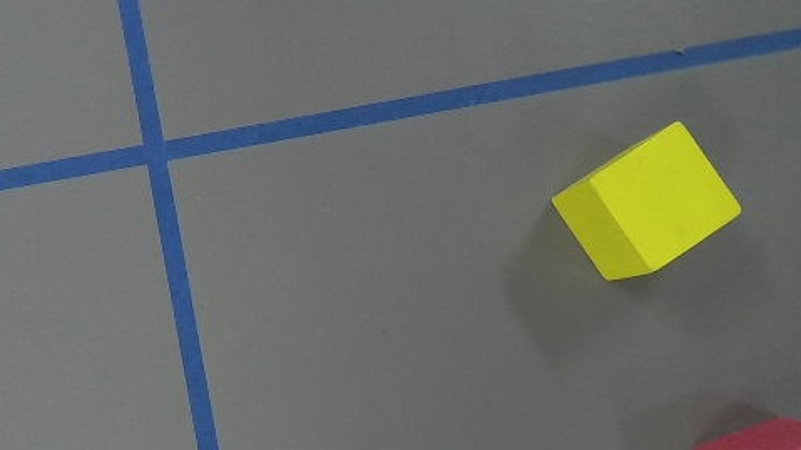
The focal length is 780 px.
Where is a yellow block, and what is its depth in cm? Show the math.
Position in the image: (656, 198)
Endpoints: (584, 247), (709, 164)
Apparent span = √((709 - 584)² + (247 - 164)²) = 150 px
Physical span ≈ 6.6 cm
Depth = focal length · physical span / apparent span = 780 · 6.6 / 150 = 34.3 cm
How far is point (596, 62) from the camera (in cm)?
39.2
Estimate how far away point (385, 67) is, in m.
0.39
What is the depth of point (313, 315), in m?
0.38
